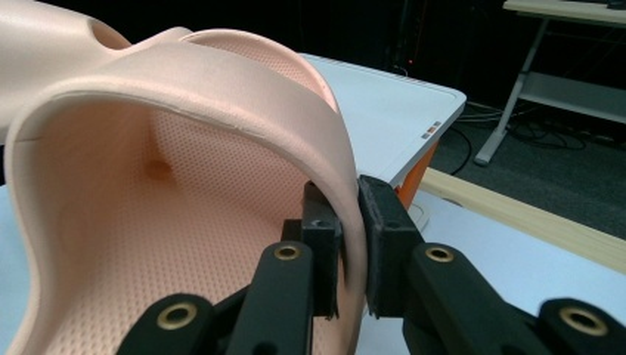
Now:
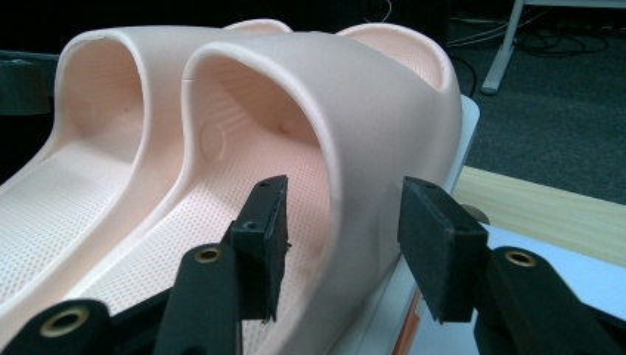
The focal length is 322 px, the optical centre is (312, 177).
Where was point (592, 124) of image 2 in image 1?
[566, 207]
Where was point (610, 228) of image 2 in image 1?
[549, 228]
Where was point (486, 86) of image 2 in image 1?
[479, 157]
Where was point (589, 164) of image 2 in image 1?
hidden
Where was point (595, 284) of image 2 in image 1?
[531, 250]
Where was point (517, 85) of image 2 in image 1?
[506, 162]
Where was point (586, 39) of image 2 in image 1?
[568, 138]
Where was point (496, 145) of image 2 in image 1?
hidden
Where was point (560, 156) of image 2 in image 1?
hidden
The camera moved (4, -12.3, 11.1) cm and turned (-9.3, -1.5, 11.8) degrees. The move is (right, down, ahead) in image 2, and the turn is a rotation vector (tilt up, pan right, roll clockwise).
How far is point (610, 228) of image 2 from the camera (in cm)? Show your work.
Same point in image 1: (549, 228)
Lens distortion: small
Corrected for the turn = (549, 228) rotated by (9.3, 1.5, -11.8) degrees = (562, 125)
Parallax in y = 125 - 228 = -103 px
Pixels from centre = 125 - 177 = -52 px
Depth = (focal length · move down - pixels from centre · move ahead) / parallax = (322 · (-12.3) - (-52) · 11.1) / (-103) = (-3960.6 - (-577.2)) / (-103) = -3383.4 / (-103) = 32.8 cm
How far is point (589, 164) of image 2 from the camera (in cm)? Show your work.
Same point in image 1: hidden, so can't triangulate
Estimated depth ≈ 114.3 cm
